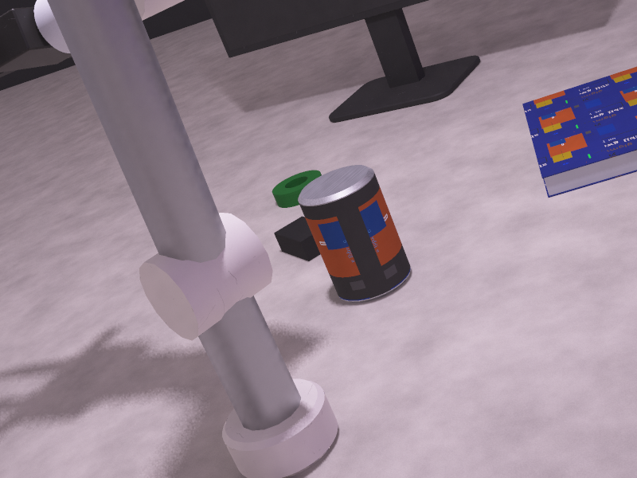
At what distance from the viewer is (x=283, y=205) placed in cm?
115.5

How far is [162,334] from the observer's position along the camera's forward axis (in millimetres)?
939

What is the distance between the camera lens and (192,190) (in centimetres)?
56.7

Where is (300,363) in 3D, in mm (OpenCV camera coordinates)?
(-15, 107, 773)

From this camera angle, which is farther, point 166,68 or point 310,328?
point 166,68

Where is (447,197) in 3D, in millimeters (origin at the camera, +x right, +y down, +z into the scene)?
(140, -46, 982)

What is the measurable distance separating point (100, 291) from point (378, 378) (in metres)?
0.541

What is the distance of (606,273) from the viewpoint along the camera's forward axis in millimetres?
716

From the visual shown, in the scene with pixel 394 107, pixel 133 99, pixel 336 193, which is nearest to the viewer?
pixel 133 99

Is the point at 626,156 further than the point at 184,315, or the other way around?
the point at 626,156

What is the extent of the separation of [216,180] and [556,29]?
1.939 ft

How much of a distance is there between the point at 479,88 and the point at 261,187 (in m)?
0.346

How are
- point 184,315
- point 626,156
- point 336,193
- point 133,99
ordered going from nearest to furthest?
point 133,99
point 184,315
point 336,193
point 626,156

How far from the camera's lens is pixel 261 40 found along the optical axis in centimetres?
151.6

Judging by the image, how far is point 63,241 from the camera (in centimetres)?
141.2

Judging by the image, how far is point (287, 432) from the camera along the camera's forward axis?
620 millimetres

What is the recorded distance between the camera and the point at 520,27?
5.027 ft

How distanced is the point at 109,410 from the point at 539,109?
59.2 centimetres

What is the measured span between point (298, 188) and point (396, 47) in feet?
1.278

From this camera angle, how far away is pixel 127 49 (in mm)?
522

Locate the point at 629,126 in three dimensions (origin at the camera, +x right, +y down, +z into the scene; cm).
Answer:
(31.3, -11.4, 90.7)

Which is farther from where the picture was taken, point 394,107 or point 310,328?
point 394,107

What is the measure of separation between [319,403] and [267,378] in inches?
1.81
